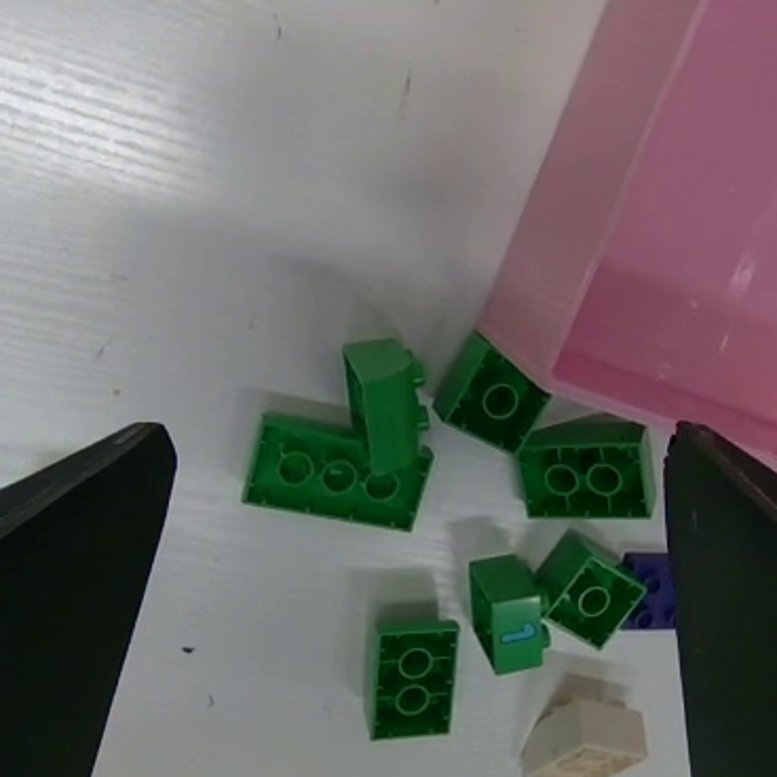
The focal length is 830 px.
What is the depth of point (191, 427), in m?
0.290
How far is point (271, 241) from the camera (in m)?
0.280
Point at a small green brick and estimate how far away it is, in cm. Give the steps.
Position in the image: (490, 400)
Opposite edges: (449, 369), (534, 424)
Apparent size = √((534 − 449)² + (424 − 369)²) = 101 px
True size ≈ 3.6 cm
Depth = focal length × true size ÷ apparent size = 830 × 3.6 ÷ 101 = 29.6 cm
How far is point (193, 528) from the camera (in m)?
0.299
